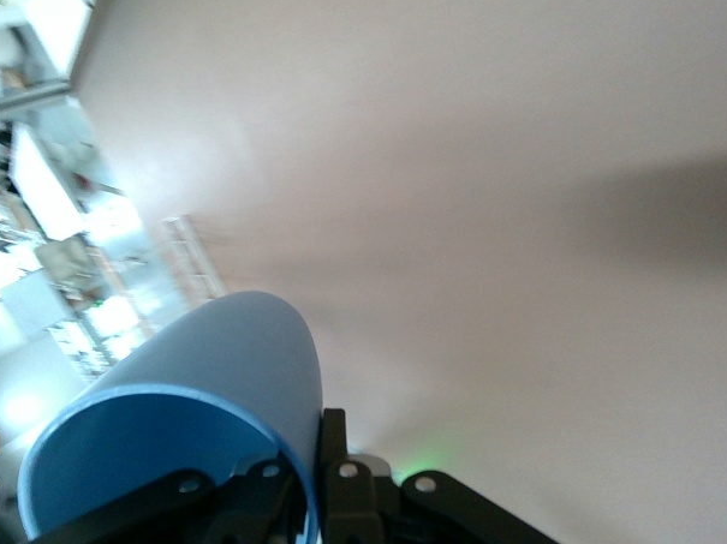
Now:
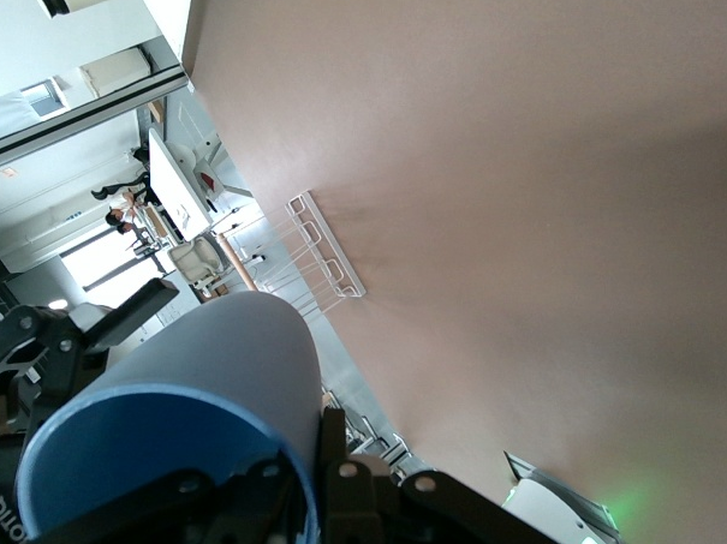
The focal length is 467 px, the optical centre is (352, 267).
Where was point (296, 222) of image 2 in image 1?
[171, 240]
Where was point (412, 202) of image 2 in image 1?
[264, 237]
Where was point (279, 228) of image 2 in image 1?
[155, 242]
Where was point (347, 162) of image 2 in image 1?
[215, 198]
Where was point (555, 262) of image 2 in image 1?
[354, 292]
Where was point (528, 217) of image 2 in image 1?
[336, 260]
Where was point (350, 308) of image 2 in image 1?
hidden
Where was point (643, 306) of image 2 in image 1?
[400, 325]
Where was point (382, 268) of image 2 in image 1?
[244, 285]
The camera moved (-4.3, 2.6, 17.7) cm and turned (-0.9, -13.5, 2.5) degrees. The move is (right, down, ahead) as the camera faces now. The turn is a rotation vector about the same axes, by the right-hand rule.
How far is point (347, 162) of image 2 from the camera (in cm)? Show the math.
Same point in image 1: (215, 198)
Lens distortion: small
With the camera's turn undone = (215, 198) rotated by (0.9, 13.5, -2.5) degrees = (326, 197)
Shift in y = 197 − 162 = 35 px
Pixels from centre = 197 − 267 = -70 px
Depth = (focal length × move down − pixels from centre × move ahead) / shift = (467 × 2.6 − (-70) × 17.7) / 35 = (1214.2 − (-1239)) / 35 = 2453.2 / 35 = 70.1 cm
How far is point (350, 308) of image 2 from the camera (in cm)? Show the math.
Same point in image 1: hidden, so can't triangulate
Estimated depth ≈ 107.4 cm
